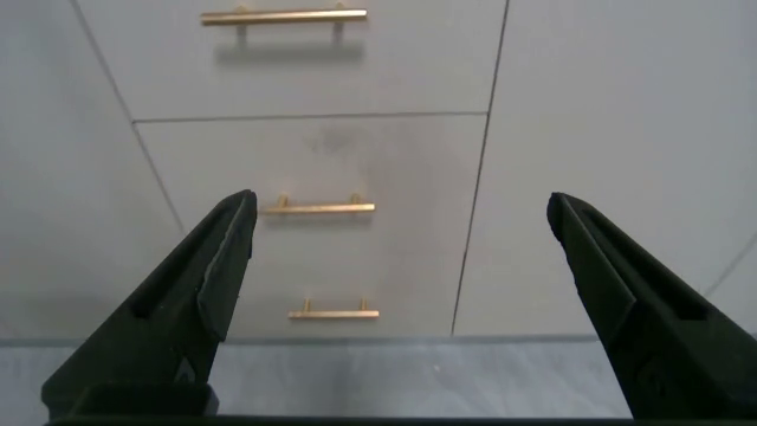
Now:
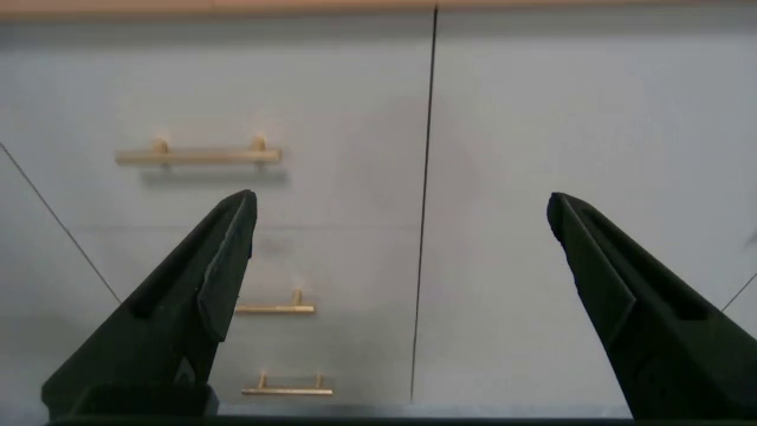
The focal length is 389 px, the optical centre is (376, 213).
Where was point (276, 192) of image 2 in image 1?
[350, 68]
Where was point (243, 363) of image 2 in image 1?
[290, 286]
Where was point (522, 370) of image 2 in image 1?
[561, 295]
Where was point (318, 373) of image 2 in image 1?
[363, 297]
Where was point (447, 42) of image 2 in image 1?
out of view
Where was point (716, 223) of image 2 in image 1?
out of view
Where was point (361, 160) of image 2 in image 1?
[435, 30]
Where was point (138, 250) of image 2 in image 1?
[205, 143]
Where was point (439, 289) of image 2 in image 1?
[492, 192]
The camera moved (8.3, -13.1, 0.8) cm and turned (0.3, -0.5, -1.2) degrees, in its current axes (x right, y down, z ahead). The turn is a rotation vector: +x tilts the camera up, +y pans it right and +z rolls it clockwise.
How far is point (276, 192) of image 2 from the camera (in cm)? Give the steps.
Match in image 1: (350, 68)
Lens distortion: small
With the camera's turn undone = (350, 68) rotated by (-0.3, 0.5, 1.2) degrees = (356, 70)
Parallax in y = 70 − 192 = -122 px
Pixels from centre = 70 − 213 = -143 px
Depth = (focal length × move down − pixels from centre × move ahead) / parallax = (389 × (-13.1) − (-143) × 0.8) / (-122) = (-5095.9 − (-114.4)) / (-122) = -4981.5 / (-122) = 40.8 cm
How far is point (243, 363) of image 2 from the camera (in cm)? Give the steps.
Match in image 1: (290, 286)
Lens distortion: small
With the camera's turn undone = (290, 286) rotated by (-0.3, 0.5, 1.2) degrees = (292, 286)
Parallax in y = 286 − 363 = -77 px
Pixels from centre = 286 − 213 = 73 px
Depth = (focal length × move down − pixels from centre × move ahead) / parallax = (389 × (-13.1) − 73 × 0.8) / (-77) = (-5095.9 − 58.4) / (-77) = -5154.3 / (-77) = 66.9 cm
